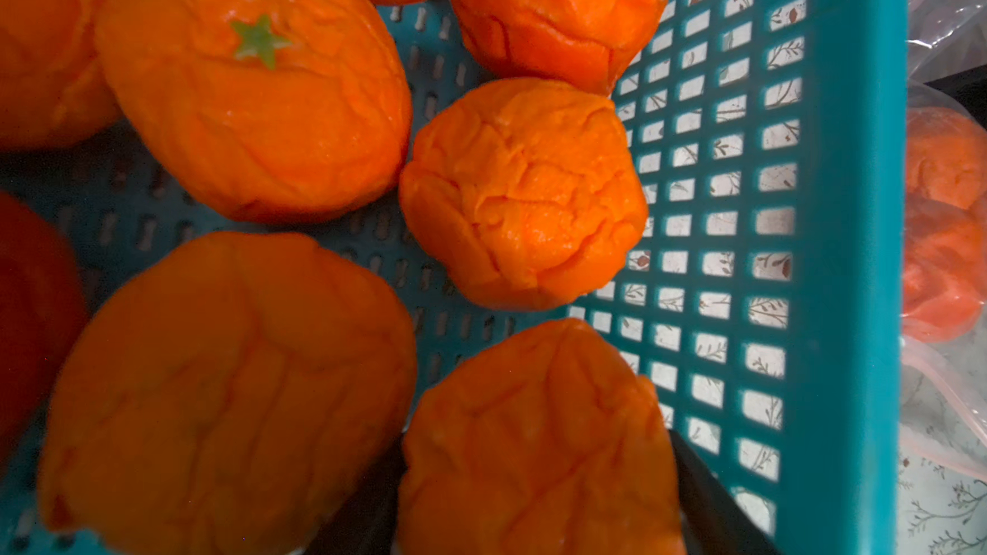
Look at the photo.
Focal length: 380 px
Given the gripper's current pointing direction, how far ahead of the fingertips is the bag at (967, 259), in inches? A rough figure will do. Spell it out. Four inches.
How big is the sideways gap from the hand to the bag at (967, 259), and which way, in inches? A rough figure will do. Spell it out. Right by eight inches.
